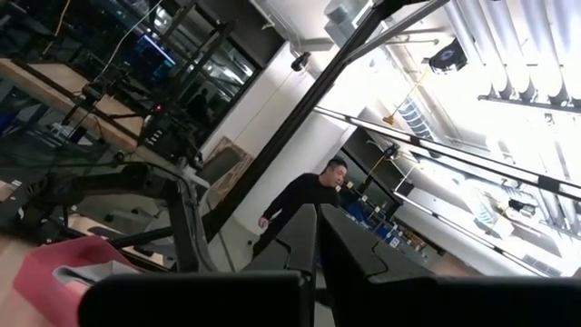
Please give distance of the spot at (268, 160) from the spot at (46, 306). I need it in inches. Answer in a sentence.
Measured in 3D, the distance from the spot at (268, 160) to the spot at (46, 306) is 21.8 inches.
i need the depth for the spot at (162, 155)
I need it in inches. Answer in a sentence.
Measured from the camera, the spot at (162, 155) is 86.9 inches away.
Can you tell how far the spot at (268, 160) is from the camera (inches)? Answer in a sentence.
The camera is separated from the spot at (268, 160) by 32.7 inches.
